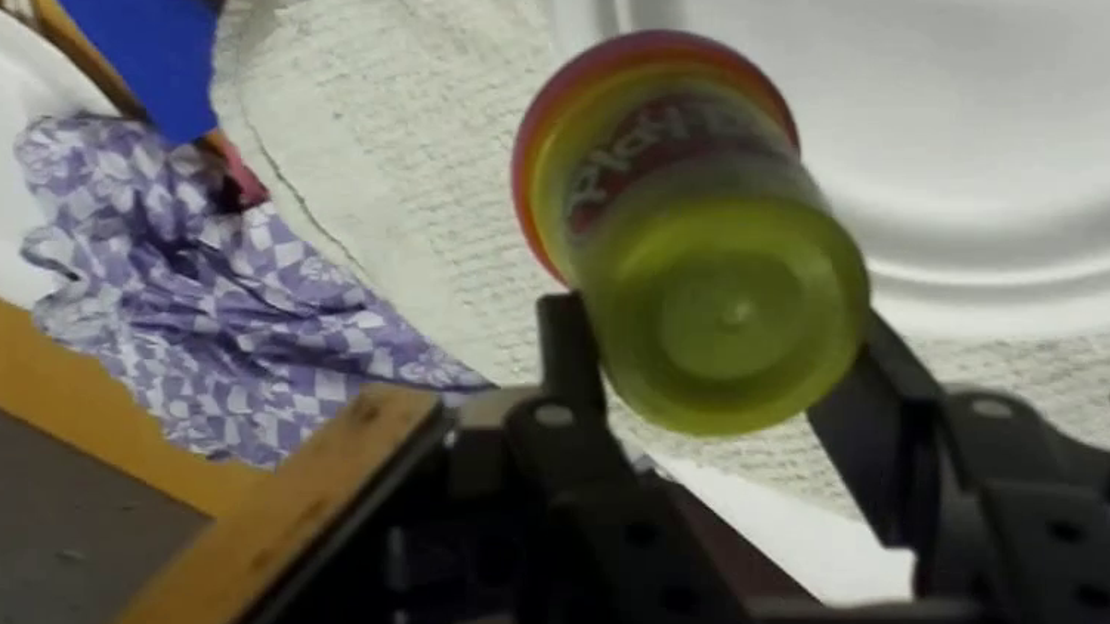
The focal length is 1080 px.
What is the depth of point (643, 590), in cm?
8.8
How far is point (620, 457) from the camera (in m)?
0.114
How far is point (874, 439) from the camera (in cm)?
14.1
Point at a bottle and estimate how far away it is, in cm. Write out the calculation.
Pixel: (692, 229)
Edges: (583, 297), (803, 167)
Size in pixels = √((803 - 583)² + (297 - 167)²) = 256 px
Physical size ≈ 3.4 cm
Depth = focal length × physical size / size in pixels = 1080 × 3.4 / 256 = 14.3 cm
